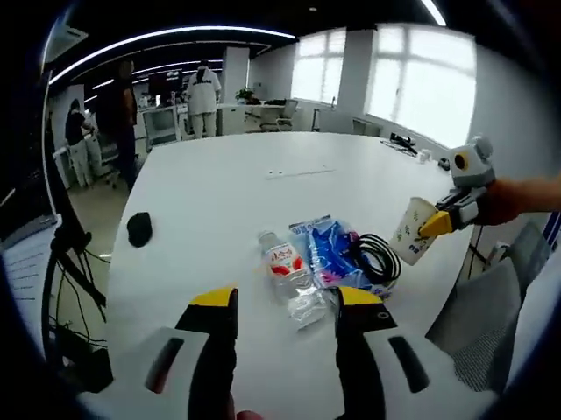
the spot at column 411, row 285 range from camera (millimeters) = 281
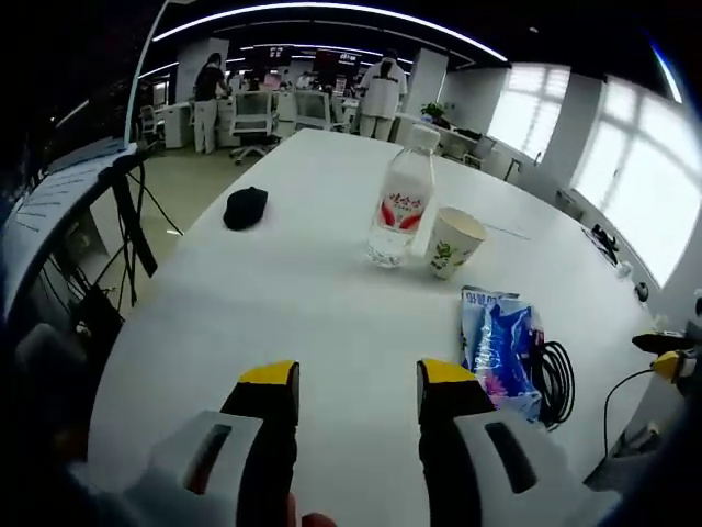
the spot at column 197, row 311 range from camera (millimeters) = 193
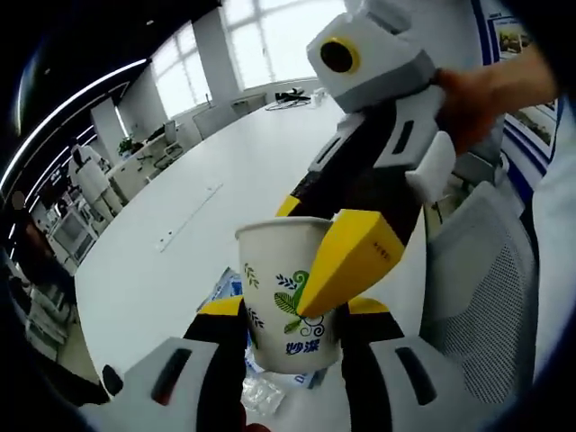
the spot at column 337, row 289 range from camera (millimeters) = 68
